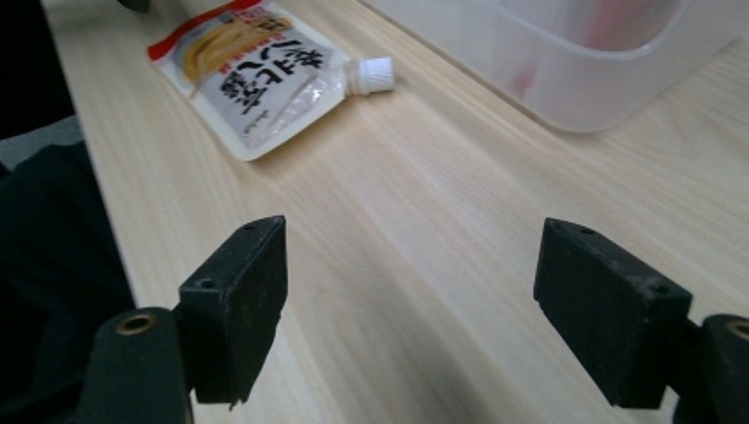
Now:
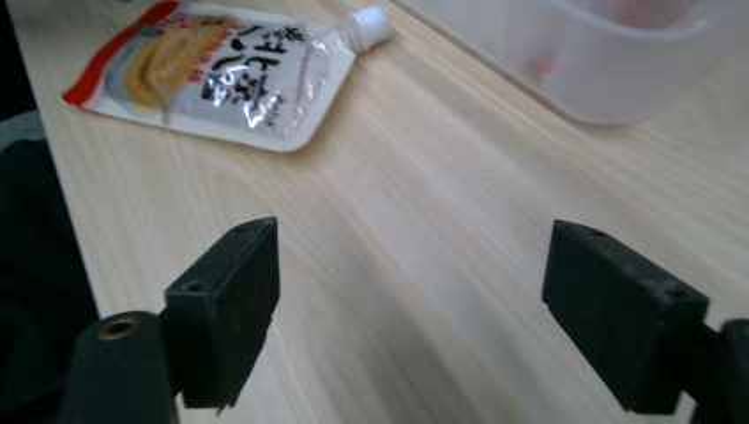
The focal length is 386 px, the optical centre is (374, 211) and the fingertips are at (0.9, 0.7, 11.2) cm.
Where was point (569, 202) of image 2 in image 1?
[549, 199]
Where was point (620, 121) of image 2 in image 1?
[594, 129]
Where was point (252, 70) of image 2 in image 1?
[260, 80]
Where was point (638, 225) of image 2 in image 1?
[608, 219]
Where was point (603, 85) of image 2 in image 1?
[575, 98]
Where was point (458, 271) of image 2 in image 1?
[451, 258]
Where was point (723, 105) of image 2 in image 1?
[683, 117]
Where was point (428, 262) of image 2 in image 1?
[425, 251]
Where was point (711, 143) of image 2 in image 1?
[672, 150]
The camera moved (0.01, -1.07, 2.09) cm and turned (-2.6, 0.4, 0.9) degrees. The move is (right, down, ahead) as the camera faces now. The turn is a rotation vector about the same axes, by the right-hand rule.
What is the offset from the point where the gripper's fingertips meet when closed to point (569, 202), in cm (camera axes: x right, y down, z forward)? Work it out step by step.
Match in image 1: (549, 199)
Lens distortion: small
With the camera's turn undone = (549, 199) rotated by (2.6, -0.4, -0.9) degrees = (546, 179)
Parallax in x = 546 - 569 = -23 px
Pixels from centre = 546 - 374 = 172 px
Depth = (focal length × move right - pixels from centre × move ahead) / parallax = (386 × 0.01 - 172 × 2.09) / (-23) = (3.86 - 359.48) / (-23) = -355.62 / (-23) = 15.5 cm
Right of the camera = (x - centre x) × depth / focal length = (569 - 374) × 15.5 / 386 = 7.8 cm
Down from the camera = (y - centre y) × depth / focal length = (202 - 211) × 15.5 / 386 = -0.4 cm
From the fingertips = (right, down, depth) - fingertips = (7.8, -0.4, 15.5) - (0.9, 0.7, 11.2) = (6.9, -1.1, 4.3) cm
Would the fingertips close on that exact spot? no
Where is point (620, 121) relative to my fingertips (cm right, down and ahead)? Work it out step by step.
Match in image 1: (594, 129)
Lens distortion: small
With the camera's turn undone = (594, 129) rotated by (2.6, -0.4, -0.9) degrees = (591, 107)
Parallax in x = 591 - 620 = -29 px
Pixels from centre = 591 - 374 = 217 px
Depth = (focal length × move right - pixels from centre × move ahead) / parallax = (386 × 0.01 - 217 × 2.09) / (-29) = (3.86 - 453.53) / (-29) = -449.67 / (-29) = 15.5 cm
Right of the camera = (x - centre x) × depth / focal length = (620 - 374) × 15.5 / 386 = 9.9 cm
Down from the camera = (y - centre y) × depth / focal length = (121 - 211) × 15.5 / 386 = -3.6 cm
From the fingertips = (right, down, depth) - fingertips = (9.9, -3.6, 15.5) - (0.9, 0.7, 11.2) = (9.0, -4.3, 4.3) cm
Would the fingertips close on that exact spot? no
